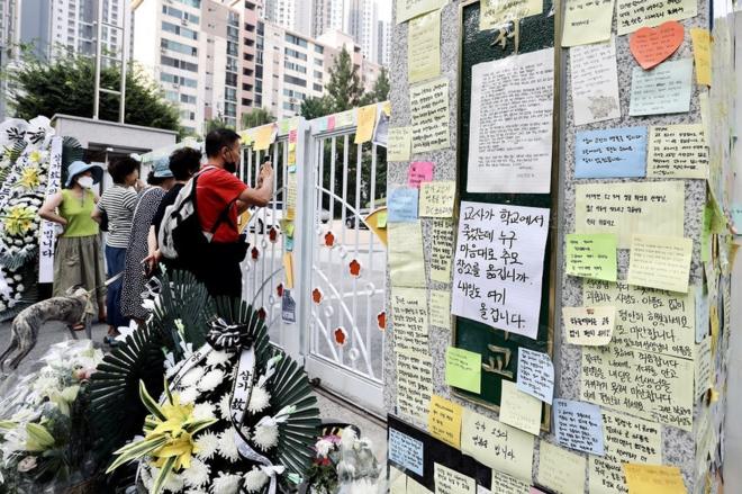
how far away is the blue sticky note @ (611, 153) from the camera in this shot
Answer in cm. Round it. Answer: Depth: 139 cm.
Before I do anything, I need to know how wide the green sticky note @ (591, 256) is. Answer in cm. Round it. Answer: It measures about 10 cm.
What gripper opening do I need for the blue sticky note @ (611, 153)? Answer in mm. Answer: Best guess: 95 mm.
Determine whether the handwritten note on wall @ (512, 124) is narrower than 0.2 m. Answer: Yes.
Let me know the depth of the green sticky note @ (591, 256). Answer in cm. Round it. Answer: It's about 141 cm away.
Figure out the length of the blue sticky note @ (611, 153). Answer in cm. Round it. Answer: Maybe 14 cm.
